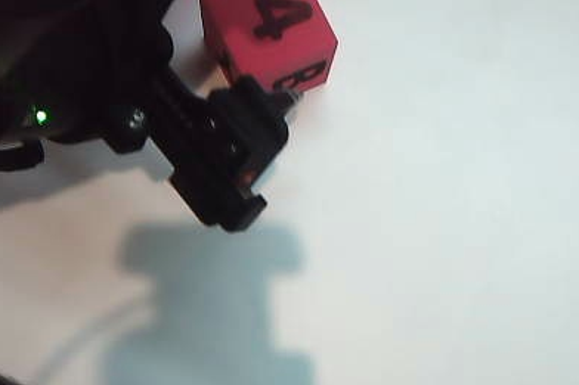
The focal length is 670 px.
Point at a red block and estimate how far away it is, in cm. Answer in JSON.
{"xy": [268, 31], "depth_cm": 32.6}
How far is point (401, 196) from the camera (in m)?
0.383
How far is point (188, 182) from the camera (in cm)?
24.9
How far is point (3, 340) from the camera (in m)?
0.340
